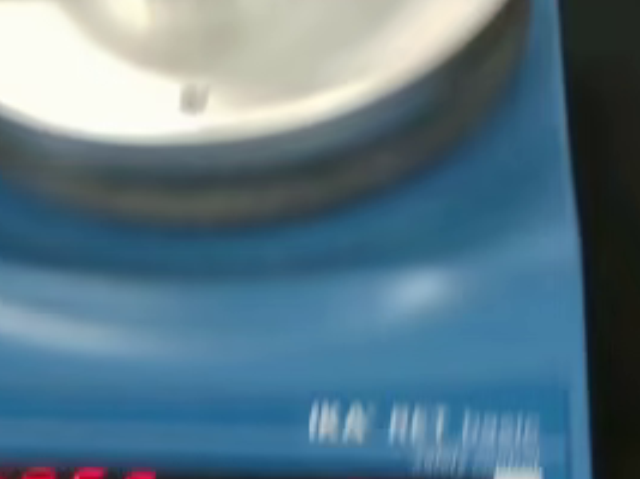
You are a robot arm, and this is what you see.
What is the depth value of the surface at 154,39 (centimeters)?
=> 29.5 centimeters
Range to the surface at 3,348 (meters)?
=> 0.289 meters
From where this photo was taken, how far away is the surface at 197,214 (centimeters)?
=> 29.8 centimeters
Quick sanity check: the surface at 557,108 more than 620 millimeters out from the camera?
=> no
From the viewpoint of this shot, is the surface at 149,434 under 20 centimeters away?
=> no
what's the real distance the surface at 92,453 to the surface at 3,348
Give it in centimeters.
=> 2.9 centimeters
